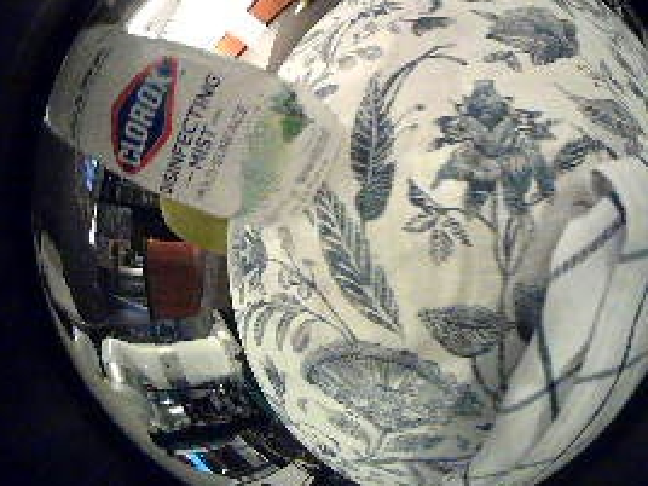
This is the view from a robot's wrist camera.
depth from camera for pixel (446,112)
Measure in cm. Approximately 7.0 cm.
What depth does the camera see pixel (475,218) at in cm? Approximately 6.7 cm.
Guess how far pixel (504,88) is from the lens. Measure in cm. Approximately 4.4 cm.
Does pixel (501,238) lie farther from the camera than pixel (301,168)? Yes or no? No.
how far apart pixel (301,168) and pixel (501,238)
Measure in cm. Approximately 11.5 cm.
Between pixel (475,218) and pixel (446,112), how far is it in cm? Approximately 6.4 cm.
